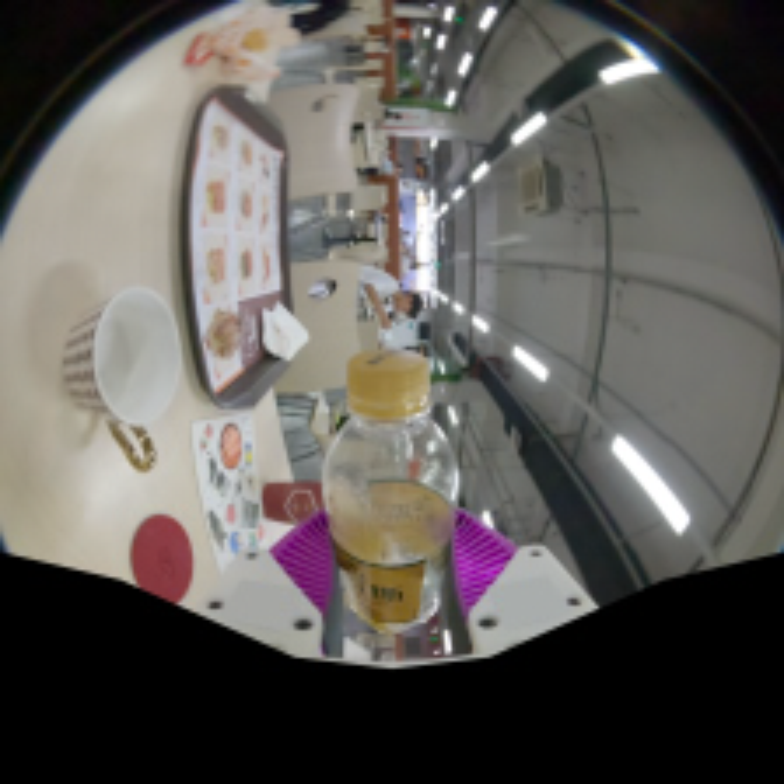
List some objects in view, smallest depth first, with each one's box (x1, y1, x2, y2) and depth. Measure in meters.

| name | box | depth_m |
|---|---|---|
| dark red card | [262, 483, 322, 525] | 0.406 |
| crumpled white napkin | [262, 301, 308, 360] | 0.451 |

